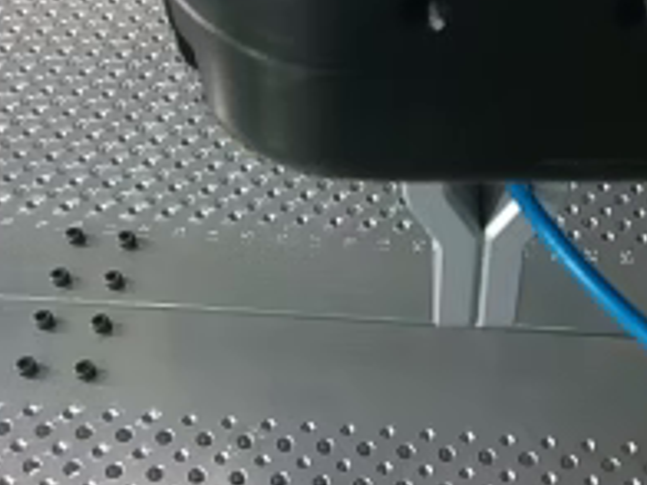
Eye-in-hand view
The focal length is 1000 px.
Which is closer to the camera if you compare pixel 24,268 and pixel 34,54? Pixel 24,268
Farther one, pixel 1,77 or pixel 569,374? Pixel 1,77
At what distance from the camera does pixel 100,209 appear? Roughly 61.3 cm
